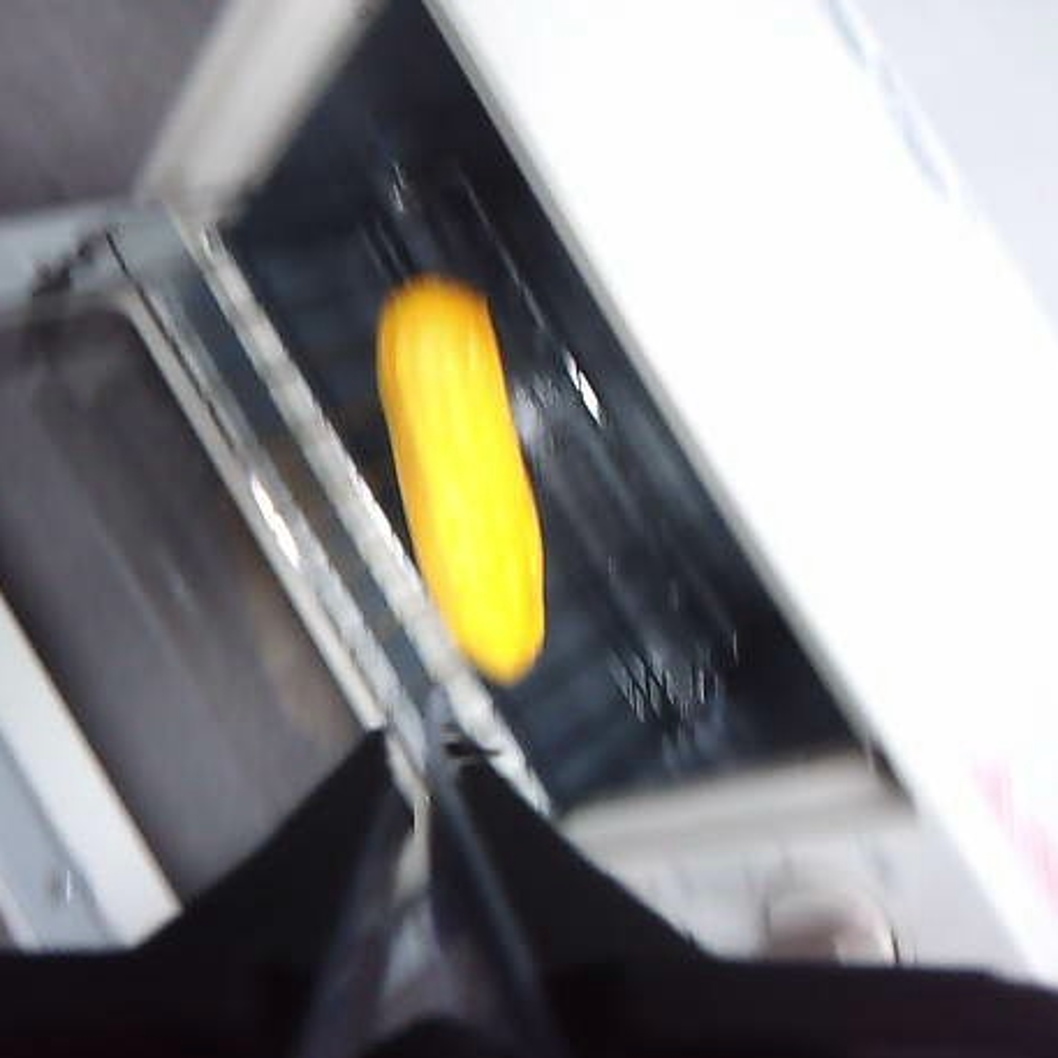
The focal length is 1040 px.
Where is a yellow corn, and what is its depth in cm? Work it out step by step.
Location: (445, 406)
Opposite edges: (420, 278), (507, 680)
Size in pixels = sqrt((507 - 420)**2 + (680 - 278)**2) = 411 px
Real size ~ 13.9 cm
Depth = focal length * real size / size in pixels = 1040 * 13.9 / 411 = 35.2 cm
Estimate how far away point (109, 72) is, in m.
0.447
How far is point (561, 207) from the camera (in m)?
0.256
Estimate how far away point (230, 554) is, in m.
0.404
